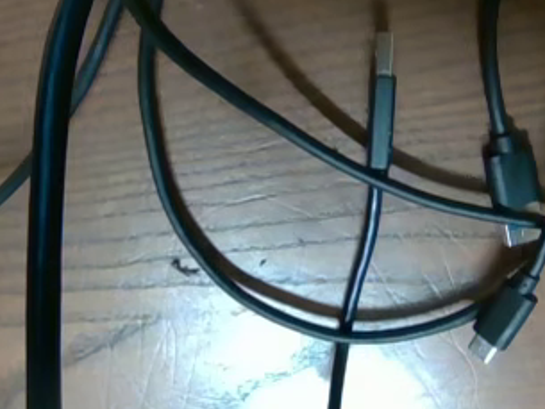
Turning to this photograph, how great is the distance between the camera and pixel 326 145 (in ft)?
0.566

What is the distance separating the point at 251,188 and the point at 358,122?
0.041 metres

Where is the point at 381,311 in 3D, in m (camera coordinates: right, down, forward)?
(0.038, 0.037, 0.199)

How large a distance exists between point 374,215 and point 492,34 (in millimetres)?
65

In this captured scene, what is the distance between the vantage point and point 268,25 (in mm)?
181

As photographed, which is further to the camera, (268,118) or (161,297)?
(161,297)

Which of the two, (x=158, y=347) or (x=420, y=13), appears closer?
(x=420, y=13)

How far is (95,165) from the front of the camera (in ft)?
0.645

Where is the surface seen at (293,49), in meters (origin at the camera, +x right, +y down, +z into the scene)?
(0.007, -0.048, 0.182)

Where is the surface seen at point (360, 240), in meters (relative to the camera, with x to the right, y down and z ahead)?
(0.029, 0.012, 0.194)

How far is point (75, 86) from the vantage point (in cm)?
19.0

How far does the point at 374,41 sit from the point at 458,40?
0.025 meters

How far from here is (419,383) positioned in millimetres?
204

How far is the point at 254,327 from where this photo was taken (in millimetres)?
205

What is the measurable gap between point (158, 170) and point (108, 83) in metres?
0.032

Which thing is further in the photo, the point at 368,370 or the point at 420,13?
the point at 368,370

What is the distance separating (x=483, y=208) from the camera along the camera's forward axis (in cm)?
18.0

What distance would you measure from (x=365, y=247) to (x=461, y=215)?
0.107ft

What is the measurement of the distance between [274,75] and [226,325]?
88 millimetres

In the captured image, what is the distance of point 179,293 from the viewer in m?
0.205

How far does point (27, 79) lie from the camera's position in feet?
0.630
